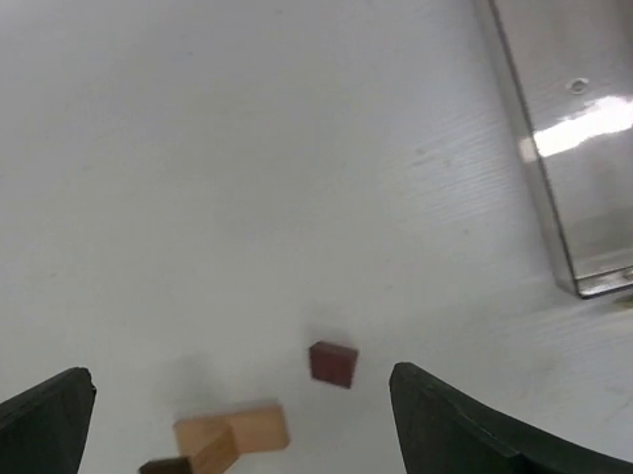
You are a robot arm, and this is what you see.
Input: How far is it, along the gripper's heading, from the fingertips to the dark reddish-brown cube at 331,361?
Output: 11.7cm
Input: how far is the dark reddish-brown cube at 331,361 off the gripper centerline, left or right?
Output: right by 5.4cm
